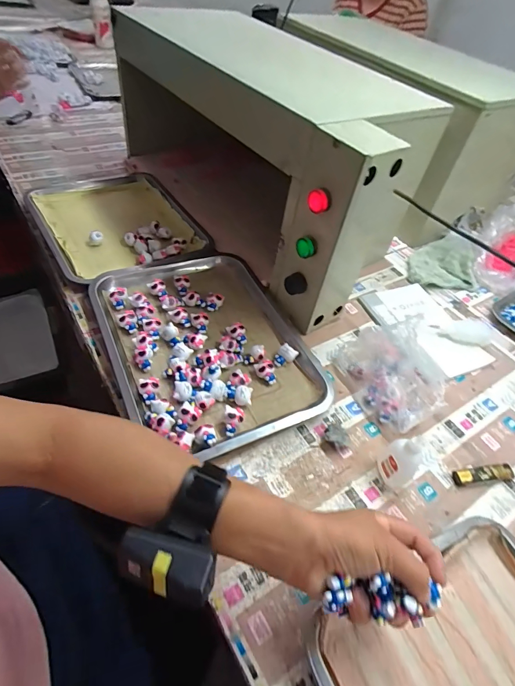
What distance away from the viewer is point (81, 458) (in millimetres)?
289

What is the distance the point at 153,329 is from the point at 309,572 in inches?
14.98

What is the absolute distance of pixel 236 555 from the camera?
293mm

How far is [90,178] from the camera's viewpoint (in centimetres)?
85.0

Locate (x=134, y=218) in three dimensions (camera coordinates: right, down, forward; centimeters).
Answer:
(-23.9, -24.4, 75.0)

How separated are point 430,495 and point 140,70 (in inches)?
34.86

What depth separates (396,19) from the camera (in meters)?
1.404

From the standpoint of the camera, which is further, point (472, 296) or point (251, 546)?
point (472, 296)

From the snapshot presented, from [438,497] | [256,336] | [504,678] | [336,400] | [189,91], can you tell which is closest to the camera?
[504,678]

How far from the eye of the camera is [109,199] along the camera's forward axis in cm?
80.3

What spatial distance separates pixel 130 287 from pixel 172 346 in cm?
13.7

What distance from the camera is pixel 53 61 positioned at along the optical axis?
1.413 meters

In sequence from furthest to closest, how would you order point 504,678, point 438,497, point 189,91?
1. point 189,91
2. point 438,497
3. point 504,678

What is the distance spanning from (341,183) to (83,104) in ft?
3.642

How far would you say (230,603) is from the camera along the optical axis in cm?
36.3

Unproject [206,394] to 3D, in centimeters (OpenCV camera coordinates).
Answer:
(-6.4, 6.5, 48.1)

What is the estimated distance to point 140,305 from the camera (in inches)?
23.09

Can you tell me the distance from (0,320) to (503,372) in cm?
101.2

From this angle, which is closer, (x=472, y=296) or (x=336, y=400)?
(x=336, y=400)

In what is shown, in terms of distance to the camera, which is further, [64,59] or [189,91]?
[64,59]

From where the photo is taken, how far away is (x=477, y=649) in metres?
0.363

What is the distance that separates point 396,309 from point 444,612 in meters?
0.435

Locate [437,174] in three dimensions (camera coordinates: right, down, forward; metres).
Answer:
(0.342, -0.320, 0.729)
